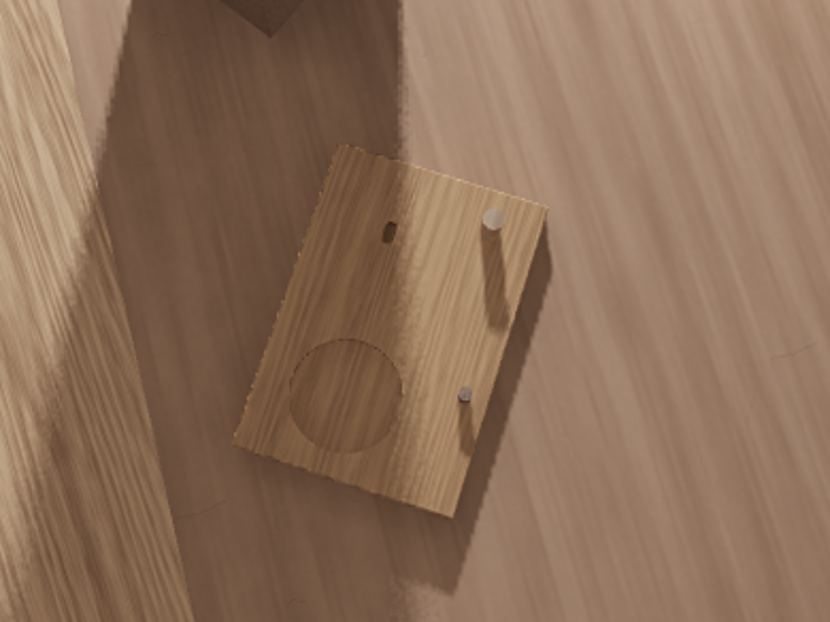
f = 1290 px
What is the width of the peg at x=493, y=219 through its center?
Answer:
0.8 centimeters
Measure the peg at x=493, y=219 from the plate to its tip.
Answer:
1.5 centimeters
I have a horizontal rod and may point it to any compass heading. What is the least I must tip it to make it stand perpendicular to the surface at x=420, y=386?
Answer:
90°
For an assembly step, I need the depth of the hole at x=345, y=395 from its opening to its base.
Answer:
0.3 centimeters
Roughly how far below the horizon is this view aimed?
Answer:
79°
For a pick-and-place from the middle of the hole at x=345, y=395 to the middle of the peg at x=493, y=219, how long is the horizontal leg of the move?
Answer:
7.8 centimeters
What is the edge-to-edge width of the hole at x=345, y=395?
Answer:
4.0 centimeters
